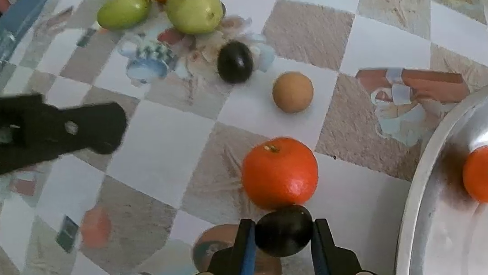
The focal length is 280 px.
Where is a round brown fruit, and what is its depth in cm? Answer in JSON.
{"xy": [293, 92], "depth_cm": 16.1}
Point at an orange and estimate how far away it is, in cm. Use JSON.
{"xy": [280, 173], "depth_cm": 13.1}
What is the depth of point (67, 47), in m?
0.223
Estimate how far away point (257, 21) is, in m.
0.205
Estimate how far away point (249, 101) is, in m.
0.182
